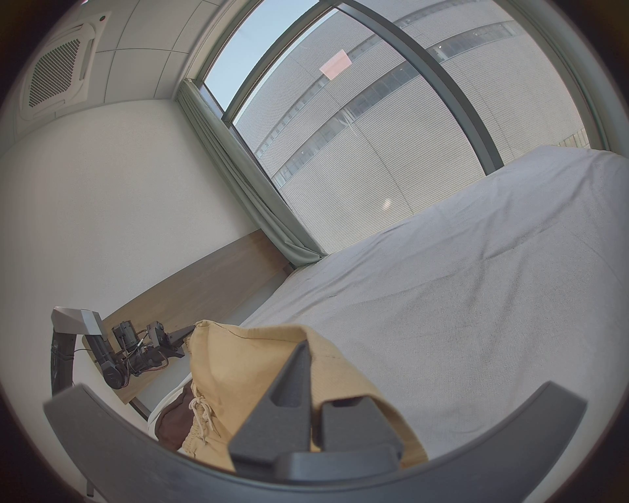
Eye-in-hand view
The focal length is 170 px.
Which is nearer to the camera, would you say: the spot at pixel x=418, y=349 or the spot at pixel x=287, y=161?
spot at pixel x=418, y=349
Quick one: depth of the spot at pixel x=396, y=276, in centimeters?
45.1
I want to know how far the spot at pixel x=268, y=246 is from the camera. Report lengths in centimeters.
135.8
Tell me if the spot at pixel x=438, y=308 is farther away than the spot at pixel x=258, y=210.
no
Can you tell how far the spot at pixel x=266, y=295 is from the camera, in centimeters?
116.9
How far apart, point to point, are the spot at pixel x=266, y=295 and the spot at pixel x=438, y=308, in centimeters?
109.3
